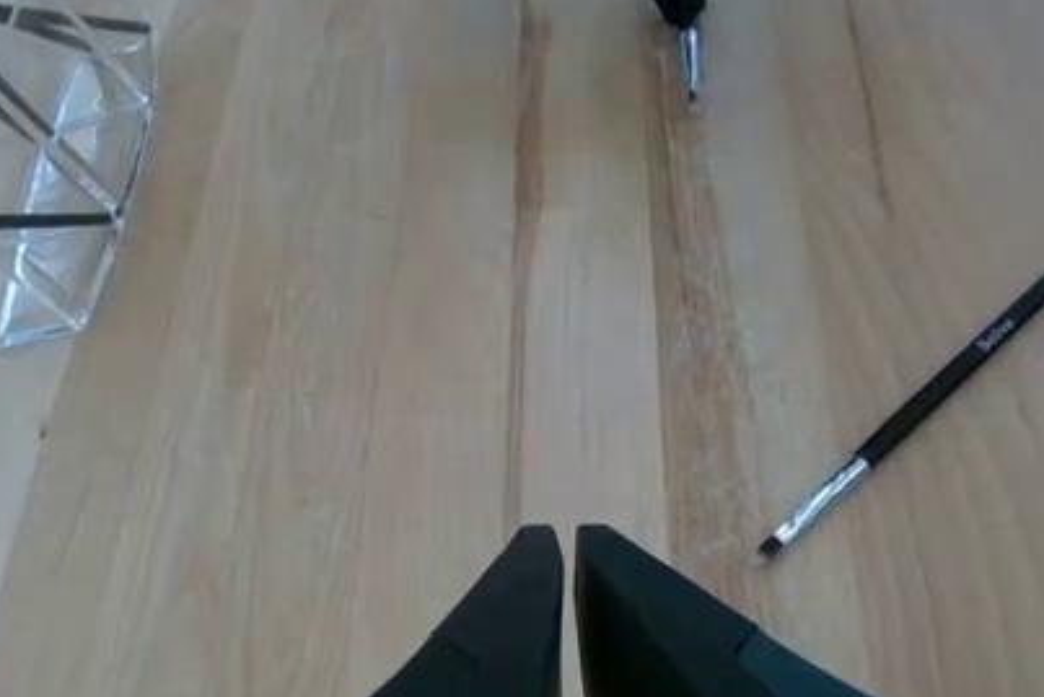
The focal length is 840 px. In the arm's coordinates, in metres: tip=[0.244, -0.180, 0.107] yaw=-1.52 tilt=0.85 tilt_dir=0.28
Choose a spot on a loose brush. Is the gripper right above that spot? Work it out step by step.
Loose brush: pixel (949, 379)
Going straight down, the gripper lands at: (636, 689)
Error right in the image ≈ 0.089 m
Error up in the image ≈ 0.074 m
Image right, in the arm's axes = (cos(yaw), sin(yaw)) = (cos(-1.52), sin(-1.52)) = (0.051, -0.999)
Image up, in the arm's axes = (-sin(yaw), cos(yaw)) = (0.999, 0.051)
Move = error right × image right + error up × image up = 0.089 × (0.051, -0.999) + 0.074 × (0.999, 0.051) = (0.078, -0.085) m
Target = tip + move = (0.244, -0.180) + (0.078, -0.085) = (0.322, -0.265) m
Distance to move = √(0.078² + (-0.085)²) = 0.115 m
Lined up (within 0.02 m)? 0.115 ≥ 0.02, so no
